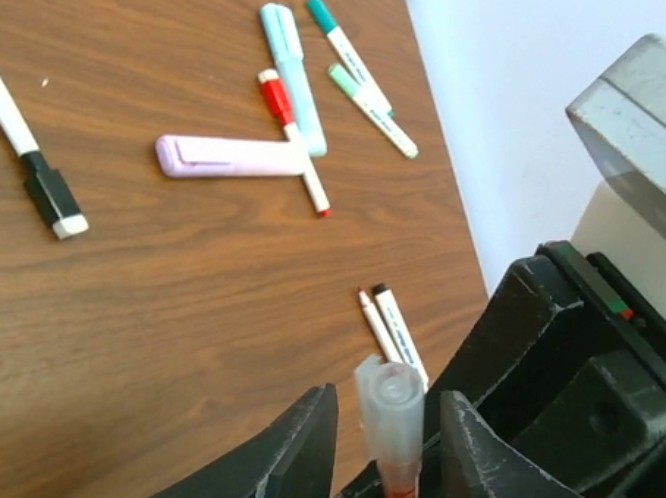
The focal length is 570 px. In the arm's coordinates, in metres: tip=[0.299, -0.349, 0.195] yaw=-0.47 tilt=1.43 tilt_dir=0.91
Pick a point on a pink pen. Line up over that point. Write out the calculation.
Pink pen: at (185, 155)
Spot straight below the gripper: (51, 486)
Offset right in the picture ≈ 0.010 m
Offset up in the picture ≈ 0.182 m
Picture right, in the arm's axes = (cos(yaw), sin(yaw)) = (cos(-0.47), sin(-0.47)) = (0.892, -0.453)
Picture up, in the arm's axes = (-sin(yaw), cos(yaw)) = (0.453, 0.892)
Move = offset right × picture right + offset up × picture up = 0.010 × (0.892, -0.453) + 0.182 × (0.453, 0.892) = (0.091, 0.158) m
Target = tip + move = (0.299, -0.349) + (0.091, 0.158) = (0.390, -0.191) m
Length of the move = √(0.091² + 0.158²) = 0.182 m
Lined up before moving (within 0.02 m)? 0.182 ≥ 0.02, so no
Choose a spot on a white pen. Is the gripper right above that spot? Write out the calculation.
White pen: at (361, 97)
Spot straight below the gripper: (51, 486)
Offset right in the picture ≈ 0.154 m
Offset up in the picture ≈ 0.365 m
Picture right, in the arm's axes = (cos(yaw), sin(yaw)) = (cos(-0.47), sin(-0.47)) = (0.892, -0.453)
Picture up, in the arm's axes = (-sin(yaw), cos(yaw)) = (0.453, 0.892)
Move = offset right × picture right + offset up × picture up = 0.154 × (0.892, -0.453) + 0.365 × (0.453, 0.892) = (0.303, 0.256) m
Target = tip + move = (0.299, -0.349) + (0.303, 0.256) = (0.602, -0.093) m
Length of the move = √(0.303² + 0.256²) = 0.397 m
Lined up (within 0.02 m)? 0.397 ≥ 0.02, so no
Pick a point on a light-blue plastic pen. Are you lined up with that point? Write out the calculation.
Light-blue plastic pen: at (277, 19)
Spot straight below the gripper: (51, 486)
Offset right in the picture ≈ 0.049 m
Offset up in the picture ≈ 0.347 m
Picture right, in the arm's axes = (cos(yaw), sin(yaw)) = (cos(-0.47), sin(-0.47)) = (0.892, -0.453)
Picture up, in the arm's axes = (-sin(yaw), cos(yaw)) = (0.453, 0.892)
Move = offset right × picture right + offset up × picture up = 0.049 × (0.892, -0.453) + 0.347 × (0.453, 0.892) = (0.201, 0.287) m
Target = tip + move = (0.299, -0.349) + (0.201, 0.287) = (0.500, -0.062) m
Length of the move = √(0.201² + 0.287²) = 0.350 m
Lined up (within 0.02 m)? 0.350 ≥ 0.02, so no
